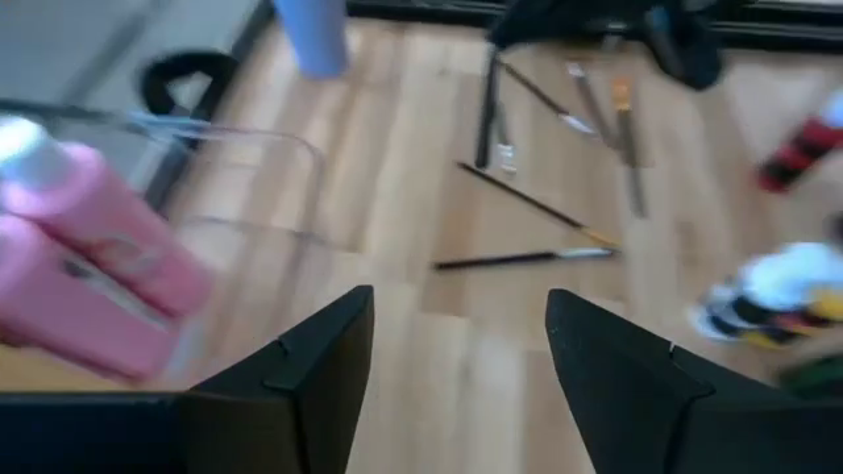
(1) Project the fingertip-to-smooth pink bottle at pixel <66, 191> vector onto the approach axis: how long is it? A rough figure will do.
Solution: Close to 11 cm.
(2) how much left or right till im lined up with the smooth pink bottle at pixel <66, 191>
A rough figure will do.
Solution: Best guess: 19 cm left.
